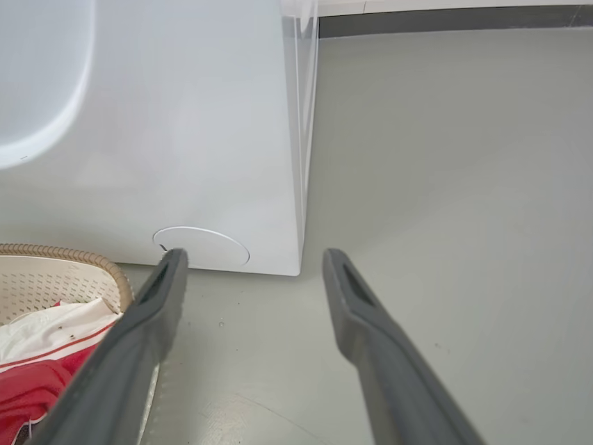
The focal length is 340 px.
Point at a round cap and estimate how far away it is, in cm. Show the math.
Pixel: (201, 245)
Edge pixels: (153, 241), (249, 255)
Size in the image = sqrt((249 - 153)^2 + (255 - 241)^2) = 97 px
True size: about 11.4 cm
Depth = focal length * true size / size in the image = 340 * 11.4 / 97 = 40.0 cm
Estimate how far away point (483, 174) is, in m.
0.507
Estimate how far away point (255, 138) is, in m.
0.238
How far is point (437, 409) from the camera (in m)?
0.062
